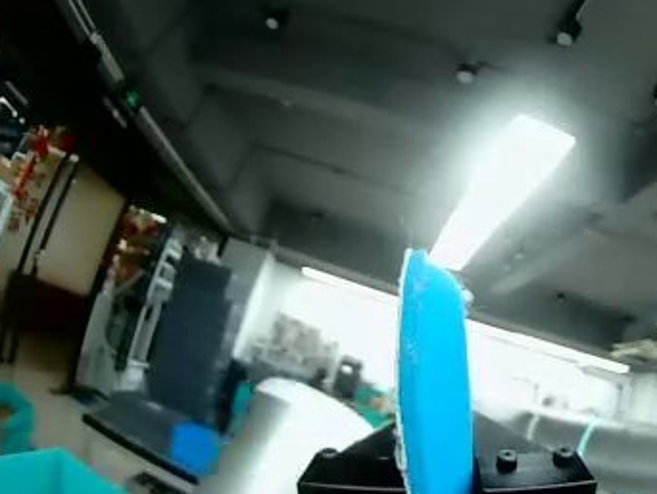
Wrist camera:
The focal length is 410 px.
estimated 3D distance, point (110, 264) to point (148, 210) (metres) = 0.8
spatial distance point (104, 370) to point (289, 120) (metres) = 3.3
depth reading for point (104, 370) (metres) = 4.0
